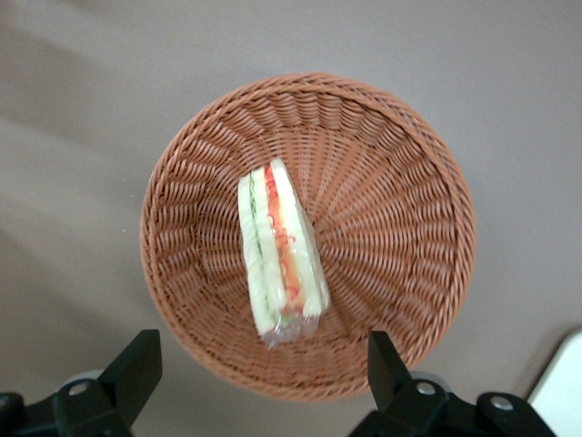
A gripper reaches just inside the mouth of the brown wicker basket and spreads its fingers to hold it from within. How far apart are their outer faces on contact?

27.4 cm

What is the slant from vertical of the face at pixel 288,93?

28 deg

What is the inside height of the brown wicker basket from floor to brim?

4.3 cm

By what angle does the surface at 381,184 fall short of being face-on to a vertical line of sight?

6 deg

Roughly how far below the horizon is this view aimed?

81 deg

